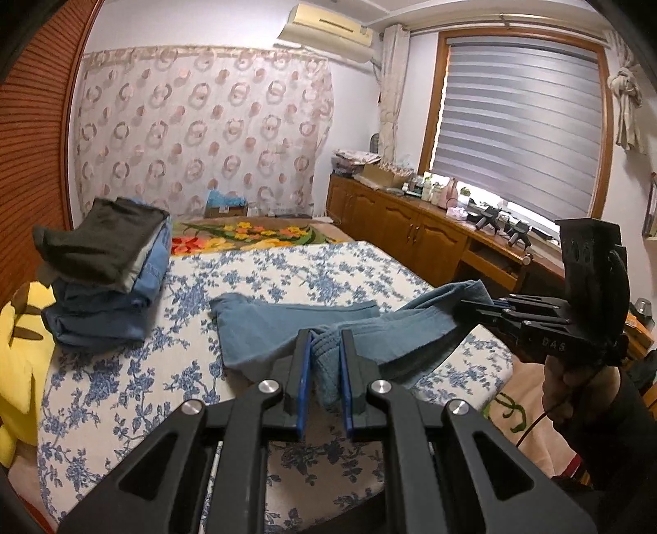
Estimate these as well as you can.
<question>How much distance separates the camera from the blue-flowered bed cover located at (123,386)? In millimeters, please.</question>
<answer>About 185 mm.</answer>
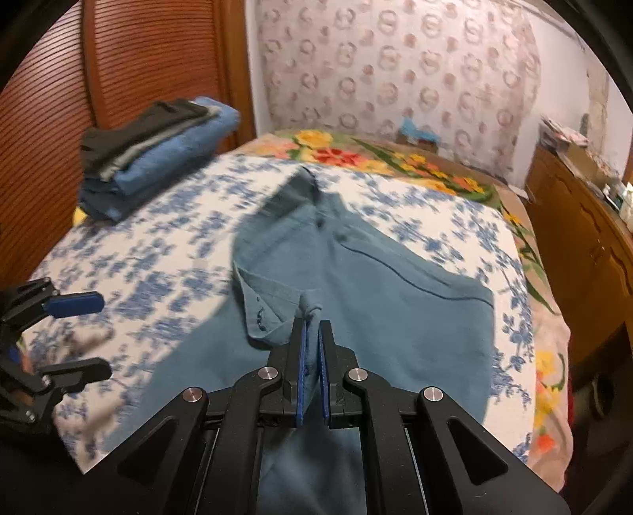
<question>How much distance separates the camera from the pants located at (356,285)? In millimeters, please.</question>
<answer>About 191 mm.</answer>
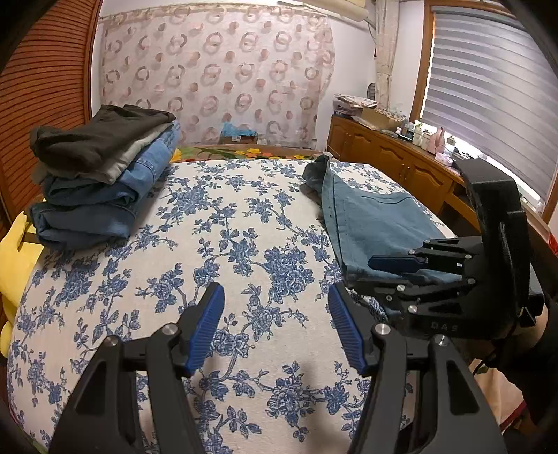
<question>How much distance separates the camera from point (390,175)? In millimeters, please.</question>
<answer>About 1439 mm.</answer>
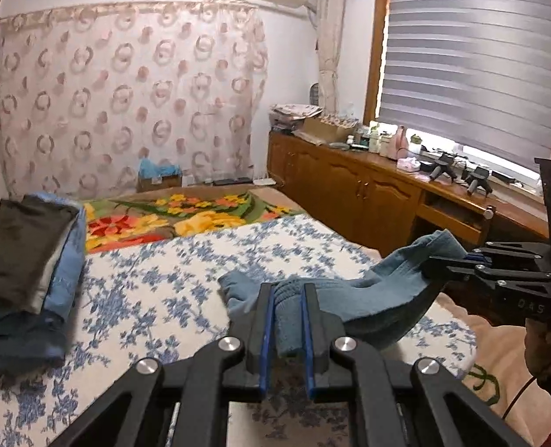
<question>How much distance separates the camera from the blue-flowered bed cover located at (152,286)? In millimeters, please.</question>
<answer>About 361 mm.</answer>
